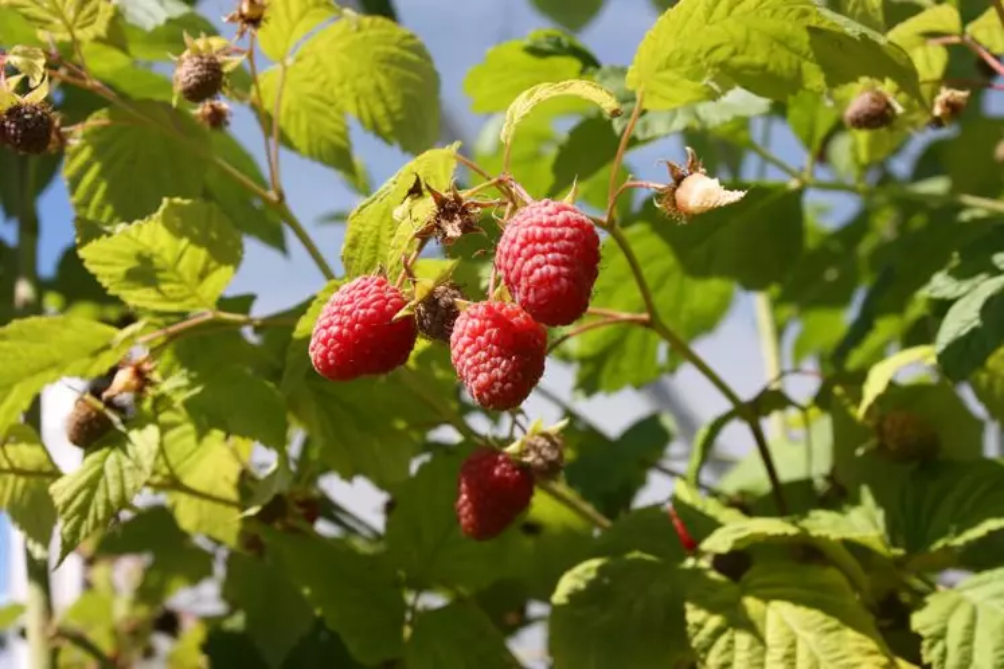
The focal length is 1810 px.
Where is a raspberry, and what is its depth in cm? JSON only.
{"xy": [550, 261], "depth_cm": 29.9}
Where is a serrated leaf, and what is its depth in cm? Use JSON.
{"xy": [168, 258], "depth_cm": 38.4}
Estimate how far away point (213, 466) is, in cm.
41.6
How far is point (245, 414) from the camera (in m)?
0.38
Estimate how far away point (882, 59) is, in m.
0.35
